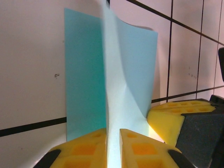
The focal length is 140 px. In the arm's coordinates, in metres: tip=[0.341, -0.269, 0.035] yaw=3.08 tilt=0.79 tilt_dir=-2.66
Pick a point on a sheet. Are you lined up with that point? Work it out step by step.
Sheet: at (129, 70)
Spot straight below the gripper: (93, 124)
Error right in the picture ≈ 0.040 m
Error up in the picture ≈ 0.045 m
Picture right, in the arm's axes = (cos(yaw), sin(yaw)) = (cos(3.08), sin(3.08)) = (-0.998, 0.062)
Picture up, in the arm's axes = (-sin(yaw), cos(yaw)) = (-0.062, -0.998)
Move = error right · picture right + error up · picture up = 0.040 · (-0.998, 0.062) + 0.045 · (-0.062, -0.998) = (-0.043, -0.042) m
Target = tip + move = (0.341, -0.269) + (-0.043, -0.042) = (0.298, -0.311) m
Length of the move = √((-0.043)² + (-0.042)²) = 0.060 m
Lined up (within 0.02 m)? 0.060 ≥ 0.02, so no
